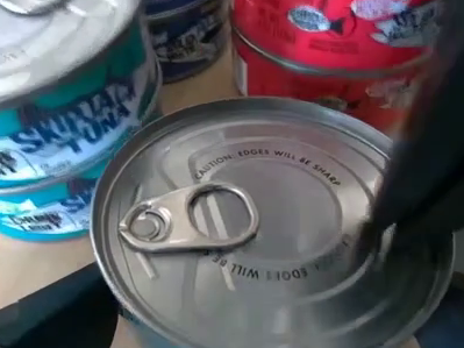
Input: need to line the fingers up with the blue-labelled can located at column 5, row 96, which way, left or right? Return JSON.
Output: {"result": "left"}
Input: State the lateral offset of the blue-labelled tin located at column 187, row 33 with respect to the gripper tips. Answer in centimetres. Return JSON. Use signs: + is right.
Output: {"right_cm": -2.8}
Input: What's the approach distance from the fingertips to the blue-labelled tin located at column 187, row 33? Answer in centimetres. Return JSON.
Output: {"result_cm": 7.6}
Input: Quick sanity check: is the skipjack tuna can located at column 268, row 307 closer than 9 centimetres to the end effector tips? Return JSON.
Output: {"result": true}
